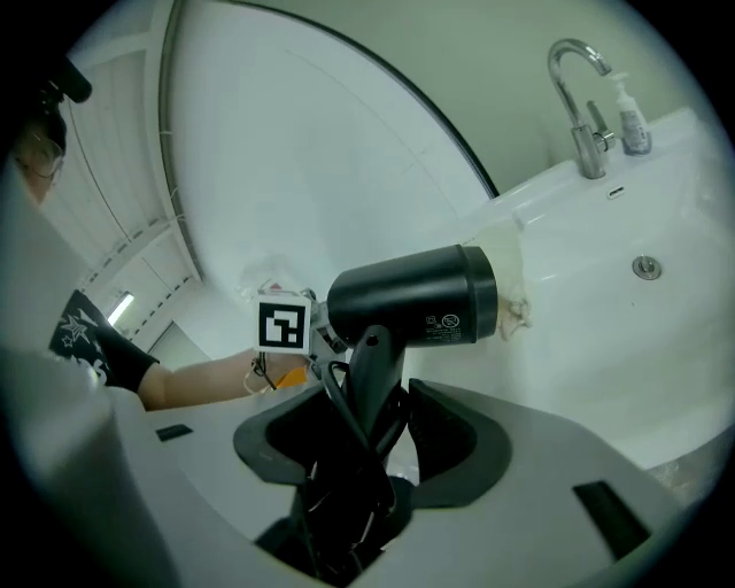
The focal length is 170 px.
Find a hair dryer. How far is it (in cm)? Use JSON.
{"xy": [414, 302], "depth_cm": 10.9}
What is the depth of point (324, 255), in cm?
77.8
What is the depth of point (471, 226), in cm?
38.9
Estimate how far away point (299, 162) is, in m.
0.492
